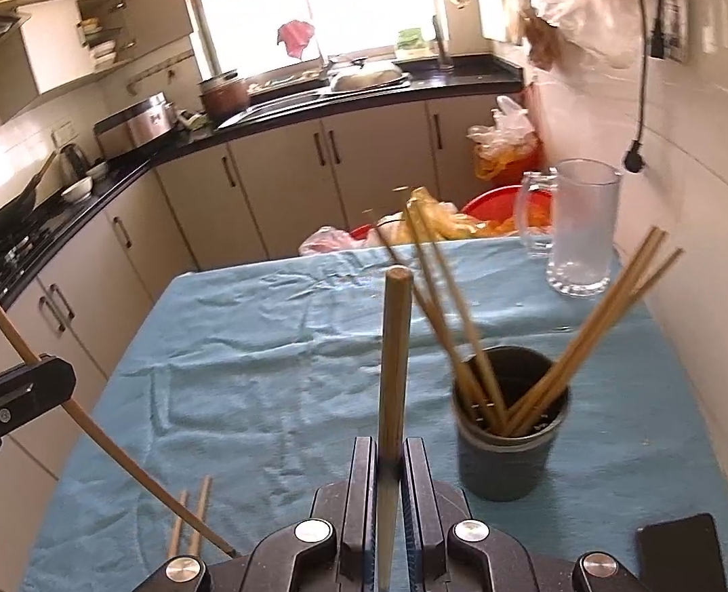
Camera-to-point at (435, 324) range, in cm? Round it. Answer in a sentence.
In this image, the depth of the point at (435, 324) is roughly 26 centimeters.
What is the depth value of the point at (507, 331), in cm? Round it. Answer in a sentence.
From the lens, the point at (507, 331) is about 43 centimeters away.
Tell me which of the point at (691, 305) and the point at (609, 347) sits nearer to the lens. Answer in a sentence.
Of the point at (691, 305) and the point at (609, 347), the one in front from the camera's view is the point at (609, 347).
